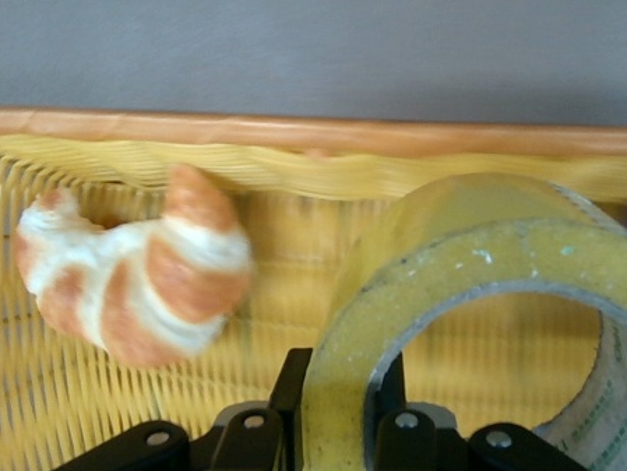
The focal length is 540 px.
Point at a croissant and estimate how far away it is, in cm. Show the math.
Position in the image: (147, 290)
Edges: (31, 292), (249, 249)
Apparent span = sqrt((249 - 31)^2 + (292 - 249)^2) = 222 px
Real span: about 9.4 cm
Distance from the camera = focal length * real span / apparent span = 540 * 9.4 / 222 = 22.9 cm
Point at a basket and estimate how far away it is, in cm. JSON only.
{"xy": [24, 397], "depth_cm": 25.3}
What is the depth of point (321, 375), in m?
0.127
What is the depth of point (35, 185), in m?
0.239
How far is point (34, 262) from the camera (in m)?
0.225
